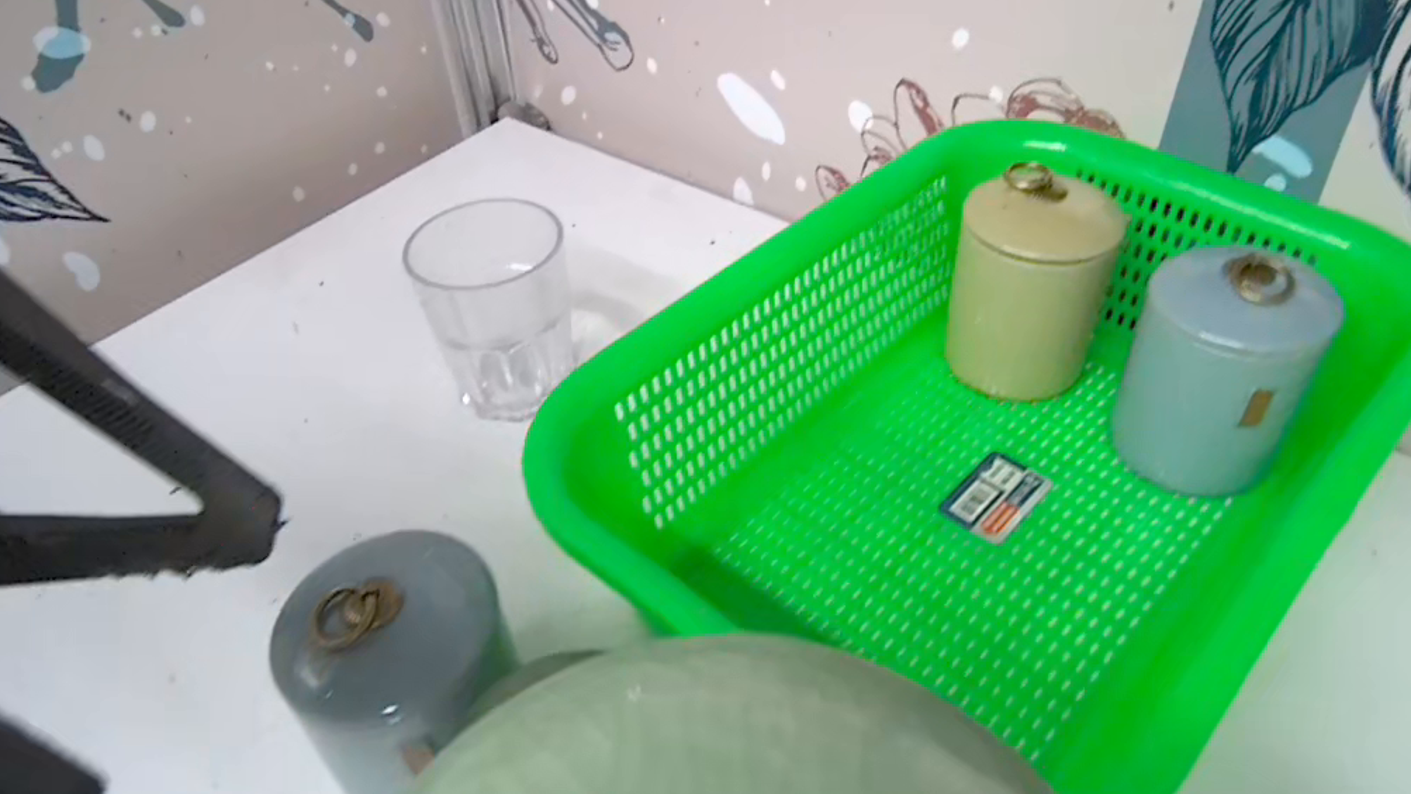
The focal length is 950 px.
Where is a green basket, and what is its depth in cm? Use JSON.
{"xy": [747, 459], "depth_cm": 47.7}
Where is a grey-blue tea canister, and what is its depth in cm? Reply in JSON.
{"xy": [1244, 313], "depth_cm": 41.0}
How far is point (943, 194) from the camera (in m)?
0.527
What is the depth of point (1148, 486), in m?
0.473
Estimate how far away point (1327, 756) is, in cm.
37.5
